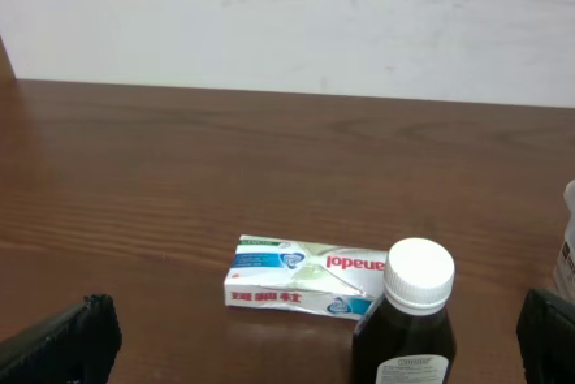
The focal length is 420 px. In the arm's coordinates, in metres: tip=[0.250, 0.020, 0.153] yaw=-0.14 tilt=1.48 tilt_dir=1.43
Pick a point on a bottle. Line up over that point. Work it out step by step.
Bottle: pixel (402, 339)
Where the gripper would land: below the picture
Offset right in the picture ≈ 0.046 m
Offset up in the picture ≈ 0.059 m
Picture right, in the arm's axes = (cos(yaw), sin(yaw)) = (cos(-0.14), sin(-0.14)) = (0.990, -0.140)
Picture up, in the arm's axes = (-sin(yaw), cos(yaw)) = (0.140, 0.990)
Move = offset right × picture right + offset up × picture up = 0.046 × (0.990, -0.140) + 0.059 × (0.140, 0.990) = (0.054, 0.052) m
New position = tip + move = (0.250, 0.020) + (0.054, 0.052) = (0.304, 0.072) m
Distance to move = √(0.054² + 0.052²) = 0.075 m
Lined up to begin with (within 0.02 m)? 0.075 ≥ 0.02, so no
